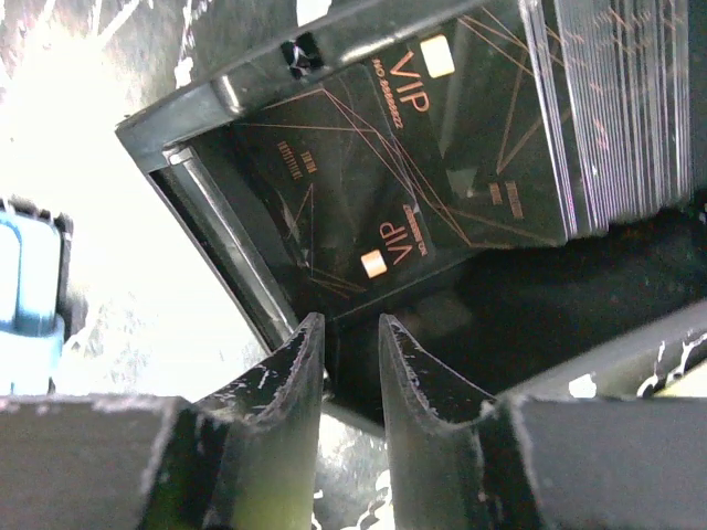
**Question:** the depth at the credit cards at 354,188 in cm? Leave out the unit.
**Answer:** 16.7

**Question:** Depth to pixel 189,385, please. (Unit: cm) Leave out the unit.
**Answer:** 20.4

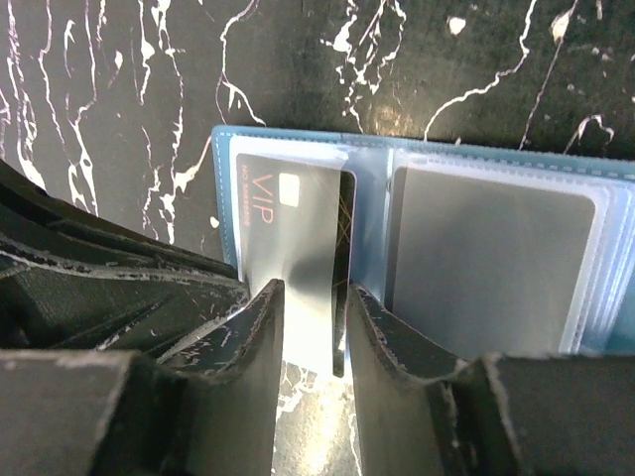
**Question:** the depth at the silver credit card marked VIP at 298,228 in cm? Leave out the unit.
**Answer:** 14.5

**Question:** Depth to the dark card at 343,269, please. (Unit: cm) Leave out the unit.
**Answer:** 14.3

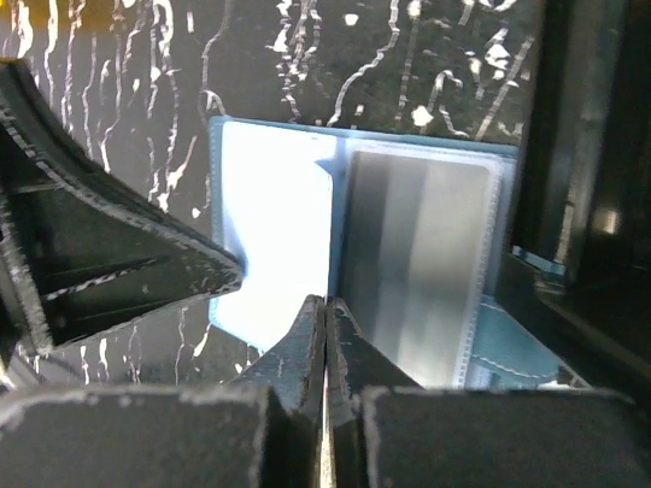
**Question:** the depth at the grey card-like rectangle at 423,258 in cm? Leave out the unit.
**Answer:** 15.7

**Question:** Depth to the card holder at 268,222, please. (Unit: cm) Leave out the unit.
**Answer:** 20.2

